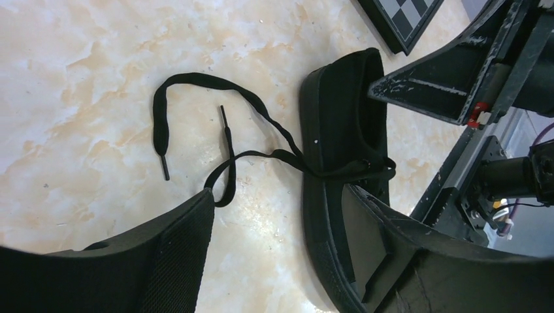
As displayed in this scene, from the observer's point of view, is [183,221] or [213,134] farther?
[213,134]

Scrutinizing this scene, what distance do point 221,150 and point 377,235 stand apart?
0.165 m

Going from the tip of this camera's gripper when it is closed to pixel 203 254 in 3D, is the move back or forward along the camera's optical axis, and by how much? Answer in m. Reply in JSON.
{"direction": "back", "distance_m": 0.033}

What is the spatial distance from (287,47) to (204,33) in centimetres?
8.9

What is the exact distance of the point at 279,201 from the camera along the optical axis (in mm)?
259

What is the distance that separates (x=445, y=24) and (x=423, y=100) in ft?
1.209

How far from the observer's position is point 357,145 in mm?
270

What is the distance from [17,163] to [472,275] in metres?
0.223

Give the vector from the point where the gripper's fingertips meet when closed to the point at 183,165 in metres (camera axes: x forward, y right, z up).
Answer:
(0.068, -0.076, 0.012)

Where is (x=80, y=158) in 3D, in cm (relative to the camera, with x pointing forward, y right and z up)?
(18.2, -13.1, -0.1)

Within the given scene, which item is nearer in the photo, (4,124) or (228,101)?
(4,124)

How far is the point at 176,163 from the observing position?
21.5 cm

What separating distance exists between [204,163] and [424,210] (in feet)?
1.024

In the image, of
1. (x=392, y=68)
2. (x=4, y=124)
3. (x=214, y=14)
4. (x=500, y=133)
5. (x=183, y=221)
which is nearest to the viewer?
(x=183, y=221)

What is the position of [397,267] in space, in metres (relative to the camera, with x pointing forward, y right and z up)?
(0.080, 0.033, -0.032)

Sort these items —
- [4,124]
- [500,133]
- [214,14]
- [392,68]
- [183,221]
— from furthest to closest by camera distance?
[500,133] → [392,68] → [214,14] → [4,124] → [183,221]

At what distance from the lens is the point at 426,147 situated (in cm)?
40.5

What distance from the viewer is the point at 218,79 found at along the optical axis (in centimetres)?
24.2

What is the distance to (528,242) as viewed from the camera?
529 millimetres

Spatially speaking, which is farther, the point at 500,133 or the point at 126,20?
the point at 500,133

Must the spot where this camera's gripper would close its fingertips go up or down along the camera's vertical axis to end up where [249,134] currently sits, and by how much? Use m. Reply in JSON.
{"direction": "up", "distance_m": 0.039}

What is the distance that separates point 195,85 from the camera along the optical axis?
0.233 m

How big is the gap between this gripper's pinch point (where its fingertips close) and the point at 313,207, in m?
0.122

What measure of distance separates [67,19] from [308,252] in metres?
0.263

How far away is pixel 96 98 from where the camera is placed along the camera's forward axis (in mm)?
192

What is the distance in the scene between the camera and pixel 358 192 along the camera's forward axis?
143 millimetres

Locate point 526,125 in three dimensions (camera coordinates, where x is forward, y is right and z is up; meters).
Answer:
(0.630, 0.552, 0.070)
